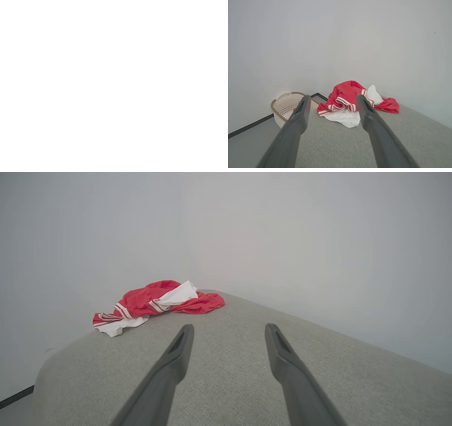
the garment seen at (346, 93) distance from viewpoint: 40.6 centimeters
distance between the basket seen at (285, 105) and the spot at (234, 118): 26.8 centimeters
sensor-to-basket seen at (285, 105) distance: 74.0 centimeters
the spot at (402, 91) range from camera: 68.0 centimeters
larger camera distance the spot at (360, 56) or the spot at (252, 68): the spot at (360, 56)
